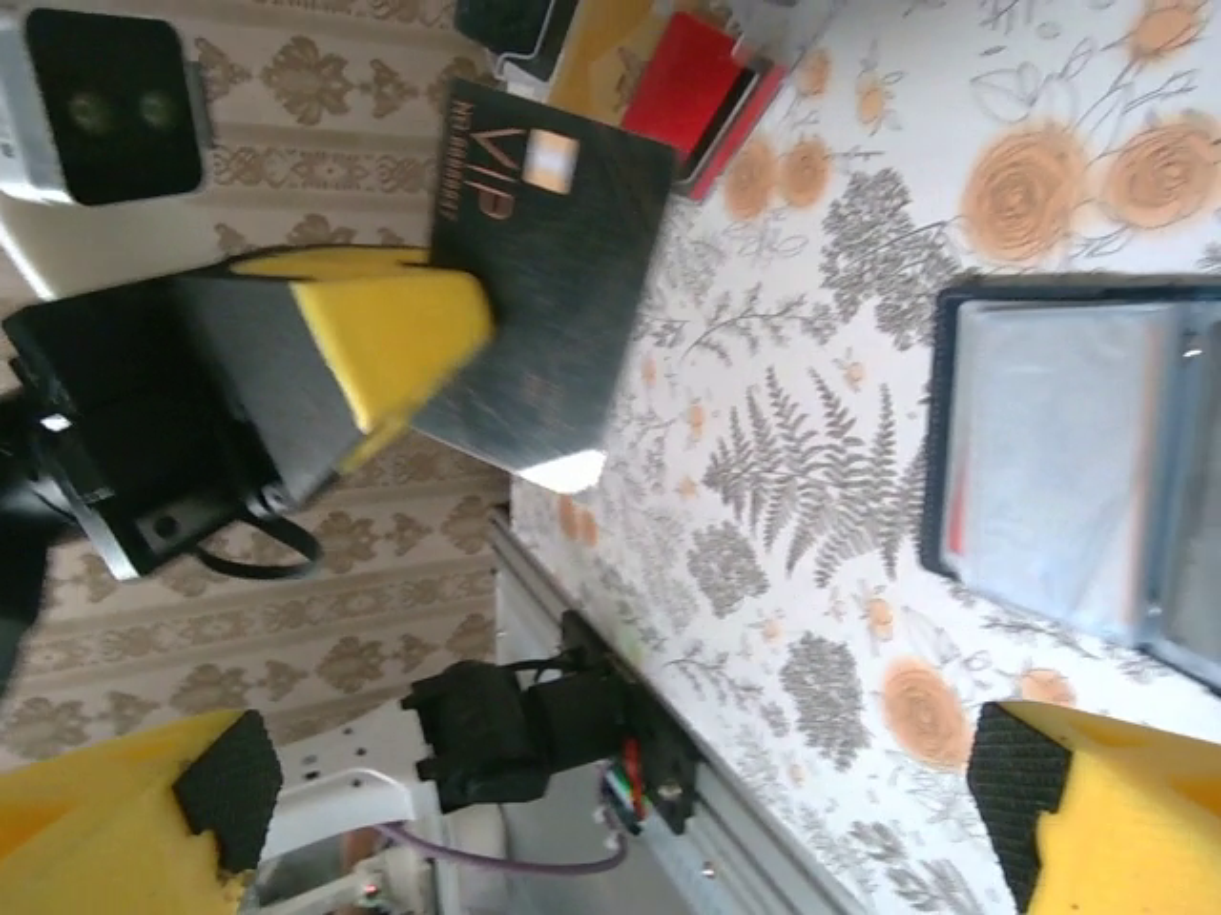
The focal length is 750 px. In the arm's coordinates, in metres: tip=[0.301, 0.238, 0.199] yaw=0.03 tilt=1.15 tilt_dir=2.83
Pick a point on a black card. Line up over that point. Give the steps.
Black card: pixel (548, 208)
Spot straight below the gripper: right of the image
Error right in the image ≈ -0.074 m
Error up in the image ≈ 0.080 m
Image right, in the arm's axes = (cos(yaw), sin(yaw)) = (cos(0.03), sin(0.03)) = (1.000, 0.030)
Image up, in the arm's axes = (-sin(yaw), cos(yaw)) = (-0.030, 1.000)
Move = error right · image right + error up · image up = -0.074 · (1.000, 0.030) + 0.080 · (-0.030, 1.000) = (-0.076, 0.078) m
Target = tip + move = (0.301, 0.238) + (-0.076, 0.078) = (0.225, 0.316) m
Length of the move = √((-0.076)² + 0.078²) = 0.109 m
Lined up before the move (within 0.02 m)? 0.109 ≥ 0.02, so no
